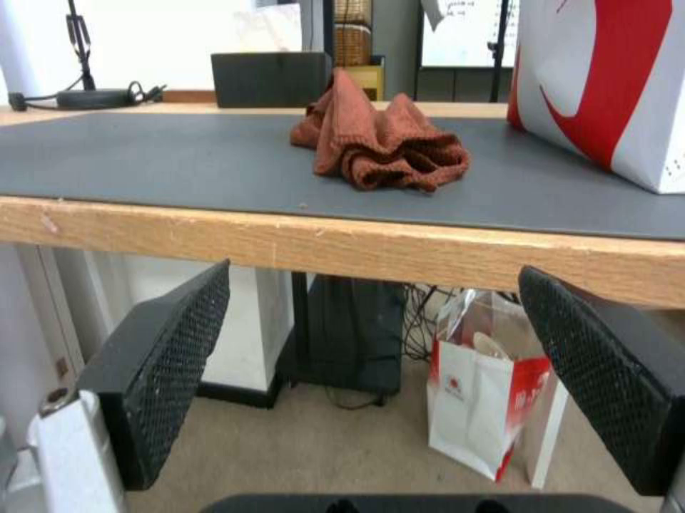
<question>Where along the depth axis is the towel seen at (377, 147), counting from the camera (centimeters)? A rough figure will do.</question>
<answer>23 cm</answer>
<question>How far is point (464, 325) to the towel seen at (377, 147) (centimeters)? A rough figure will do.</question>
<answer>95 cm</answer>
<question>delta depth point (87, 299) vs the bag seen at (606, 86) (centimeters)? A rough figure will do.</question>
<answer>85 cm</answer>
<question>Is it the case that point (561, 95) is closer to the camera than the black box seen at (270, 78)?</question>
<answer>yes</answer>
<question>Given point (636, 379) and point (271, 381), return the one closer to the camera.</question>
<answer>point (636, 379)</answer>
